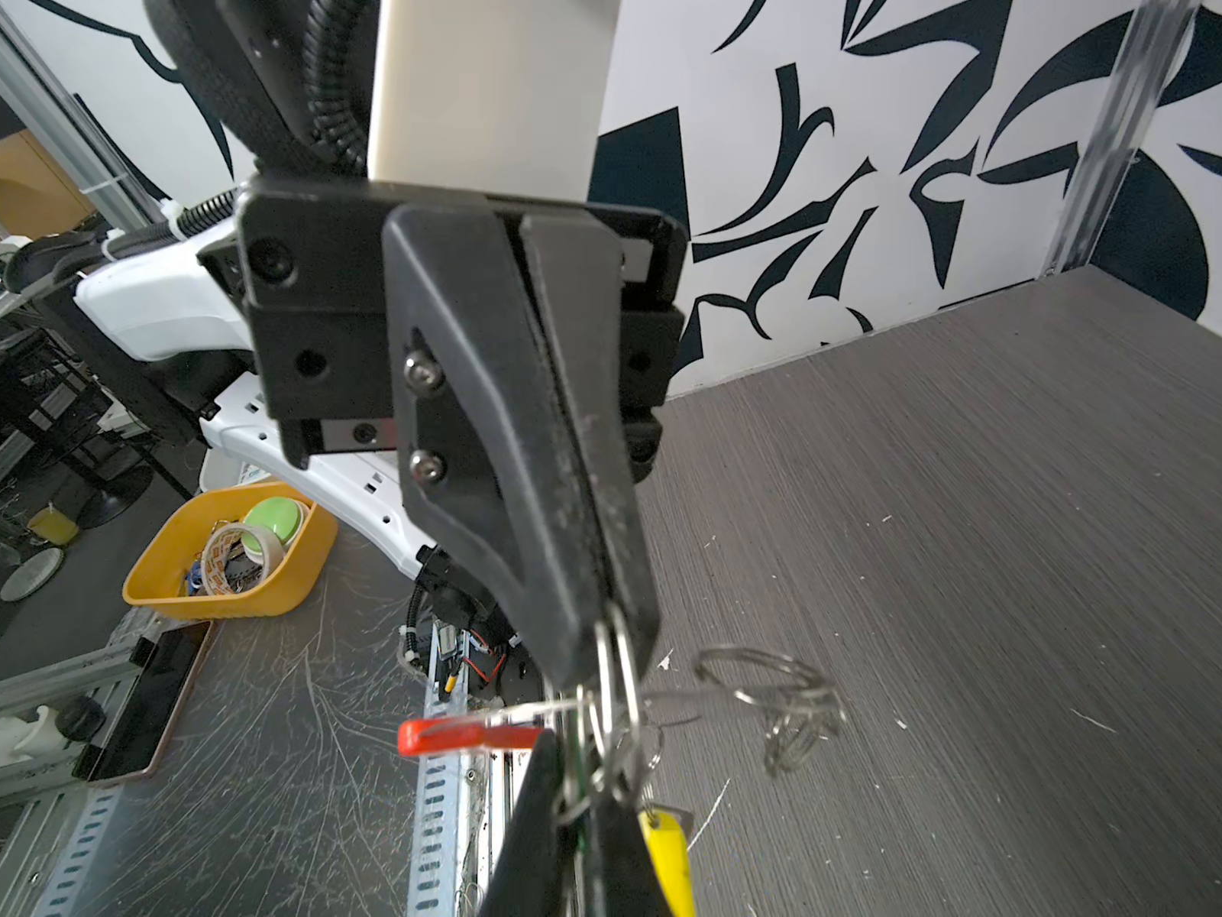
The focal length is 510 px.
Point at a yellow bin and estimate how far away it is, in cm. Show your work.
Location: (155, 581)
Opposite edges: (141, 555), (332, 544)
Span in the image = √((332 − 141)² + (555 − 544)²) = 191 px
Actual span ≈ 25.7 cm
Distance = focal length × actual span / span in the image = 510 × 25.7 / 191 = 68.6 cm
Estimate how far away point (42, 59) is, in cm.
44.9
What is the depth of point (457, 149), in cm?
10.8
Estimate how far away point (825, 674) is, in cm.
41.3
